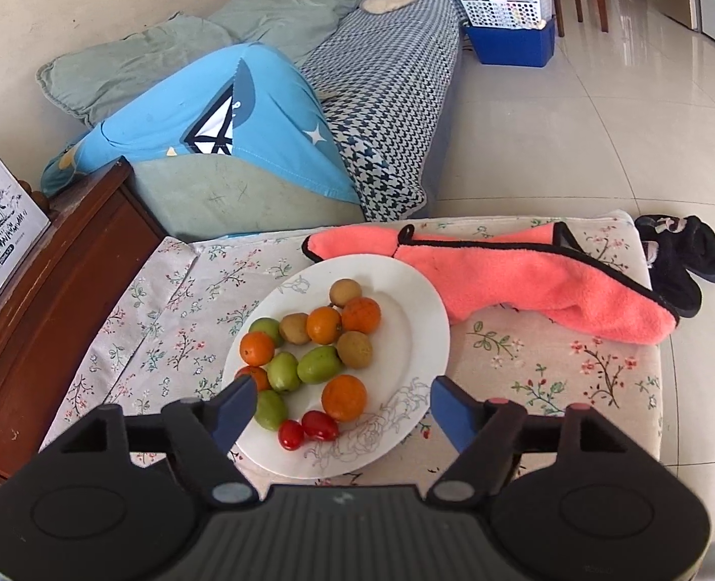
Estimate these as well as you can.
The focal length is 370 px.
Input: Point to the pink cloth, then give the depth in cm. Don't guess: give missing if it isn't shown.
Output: (550,277), 24.7 centimeters
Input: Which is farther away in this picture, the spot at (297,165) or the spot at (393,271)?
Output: The spot at (297,165)
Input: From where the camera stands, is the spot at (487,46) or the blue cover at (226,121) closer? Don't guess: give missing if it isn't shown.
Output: The blue cover at (226,121)
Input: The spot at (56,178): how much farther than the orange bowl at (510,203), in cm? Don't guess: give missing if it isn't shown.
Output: missing
